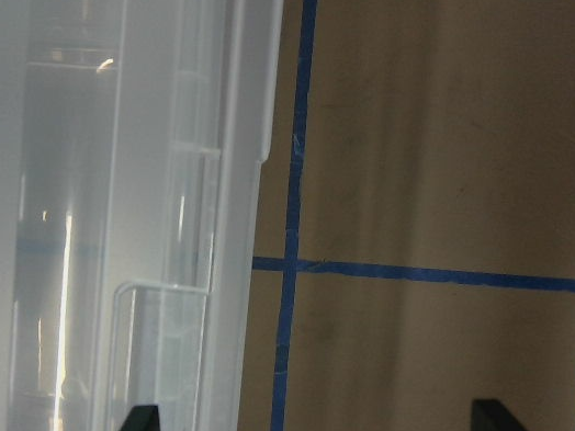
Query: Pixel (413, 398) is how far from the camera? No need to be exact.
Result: around 39 cm
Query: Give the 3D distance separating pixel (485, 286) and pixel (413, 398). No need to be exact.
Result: around 10 cm
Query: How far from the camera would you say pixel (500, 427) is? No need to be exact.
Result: around 13 cm
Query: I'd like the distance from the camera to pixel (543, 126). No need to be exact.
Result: around 38 cm
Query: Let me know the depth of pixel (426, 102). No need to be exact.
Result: around 38 cm
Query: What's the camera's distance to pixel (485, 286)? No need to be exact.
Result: around 39 cm
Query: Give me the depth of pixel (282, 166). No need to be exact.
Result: around 38 cm
